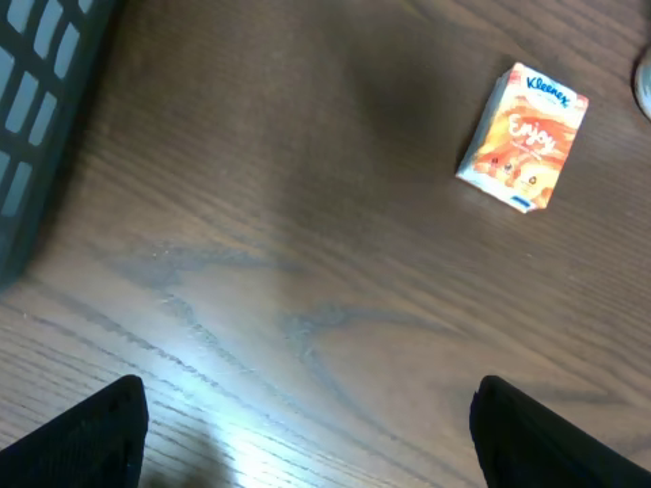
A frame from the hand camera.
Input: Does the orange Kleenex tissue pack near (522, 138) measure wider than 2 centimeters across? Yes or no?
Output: yes
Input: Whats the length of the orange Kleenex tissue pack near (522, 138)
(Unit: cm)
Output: 7.5
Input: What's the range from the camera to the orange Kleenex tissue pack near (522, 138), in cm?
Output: 24.9
